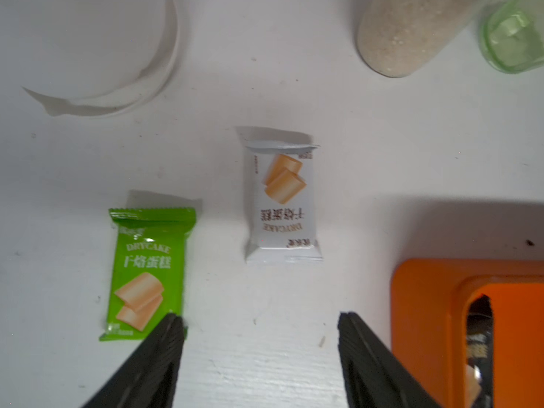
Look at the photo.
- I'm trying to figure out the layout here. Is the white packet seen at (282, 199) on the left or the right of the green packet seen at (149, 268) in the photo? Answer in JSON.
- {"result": "right"}
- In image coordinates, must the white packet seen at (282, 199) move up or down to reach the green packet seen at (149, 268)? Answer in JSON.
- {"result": "down"}
